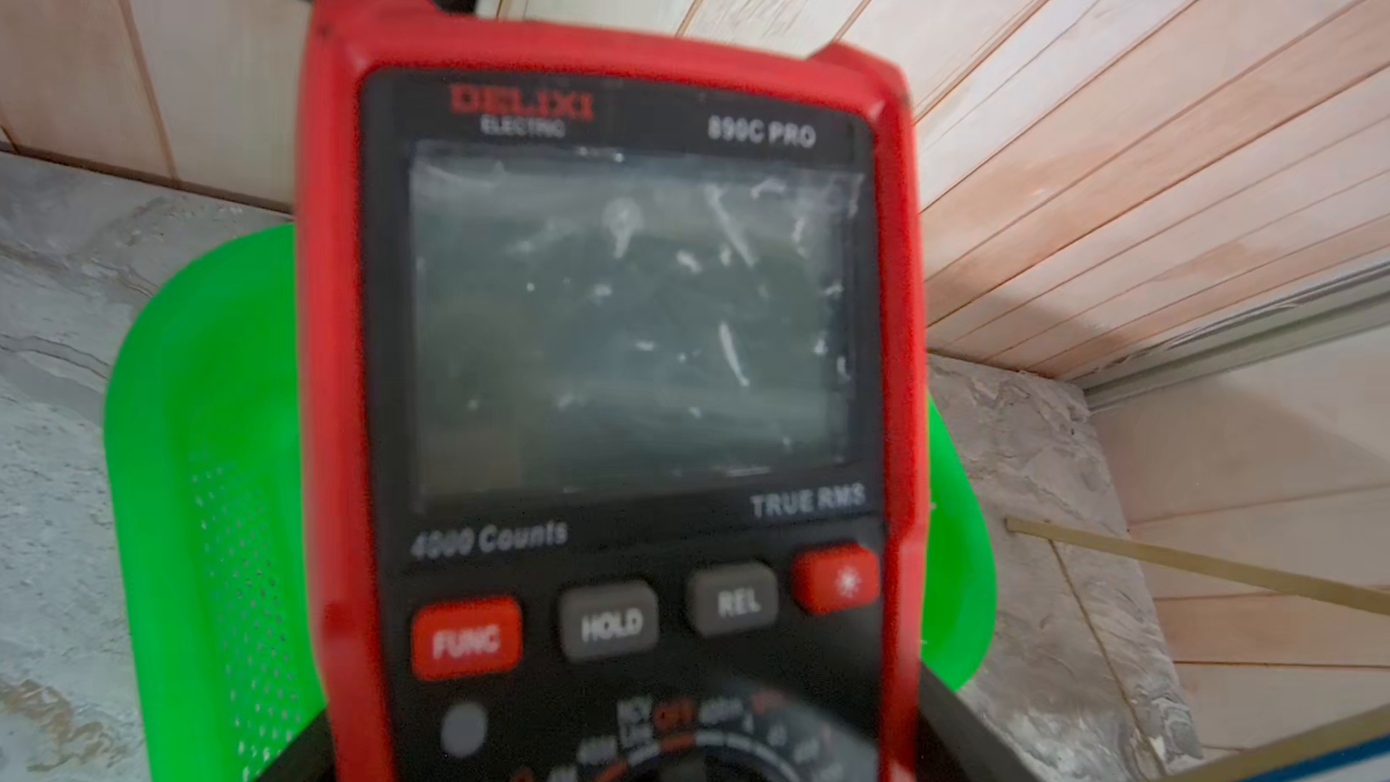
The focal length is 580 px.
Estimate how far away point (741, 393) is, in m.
0.067
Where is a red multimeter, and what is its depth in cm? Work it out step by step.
Location: (615, 364)
Edges: (301, 421), (926, 421)
Apparent size = 926 - 301 = 625 px
Real size ~ 7.1 cm
Depth = focal length * real size / apparent size = 580 * 7.1 / 625 = 6.6 cm
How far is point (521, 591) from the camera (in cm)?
6.0
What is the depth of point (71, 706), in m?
0.216
